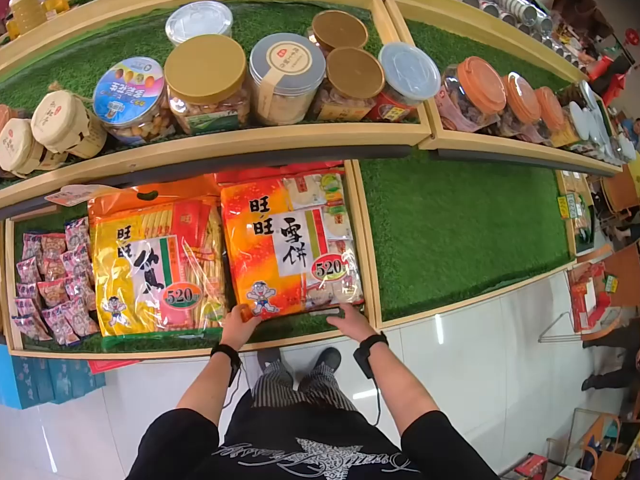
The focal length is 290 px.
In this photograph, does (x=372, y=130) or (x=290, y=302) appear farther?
(x=290, y=302)

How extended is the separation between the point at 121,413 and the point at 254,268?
1176mm

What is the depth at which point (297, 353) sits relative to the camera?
132.0cm

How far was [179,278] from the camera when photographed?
65.5cm

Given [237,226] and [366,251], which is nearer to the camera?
[237,226]

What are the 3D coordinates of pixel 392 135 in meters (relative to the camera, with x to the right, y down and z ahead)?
(0.112, -0.156, 0.416)

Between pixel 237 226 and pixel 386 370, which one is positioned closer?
pixel 386 370

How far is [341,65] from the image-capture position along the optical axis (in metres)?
0.296

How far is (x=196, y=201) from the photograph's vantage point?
703mm

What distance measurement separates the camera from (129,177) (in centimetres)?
36.8

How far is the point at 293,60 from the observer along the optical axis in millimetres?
274

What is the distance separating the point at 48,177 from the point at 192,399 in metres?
0.395

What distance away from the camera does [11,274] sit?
53.7 cm

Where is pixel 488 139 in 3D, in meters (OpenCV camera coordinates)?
(0.326, -0.188, 0.468)

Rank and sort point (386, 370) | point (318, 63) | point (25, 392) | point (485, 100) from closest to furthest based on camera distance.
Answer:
1. point (318, 63)
2. point (485, 100)
3. point (386, 370)
4. point (25, 392)

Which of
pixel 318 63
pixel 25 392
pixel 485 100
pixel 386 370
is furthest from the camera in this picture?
pixel 25 392

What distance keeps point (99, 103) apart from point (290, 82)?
24.0cm

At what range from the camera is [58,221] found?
61.0 centimetres

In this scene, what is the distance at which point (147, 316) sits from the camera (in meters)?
0.625

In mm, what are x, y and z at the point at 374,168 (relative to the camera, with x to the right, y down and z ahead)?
(166, -212, 847)

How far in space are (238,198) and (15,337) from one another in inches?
35.00

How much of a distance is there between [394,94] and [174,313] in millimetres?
657

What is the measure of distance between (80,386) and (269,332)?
99.3 cm
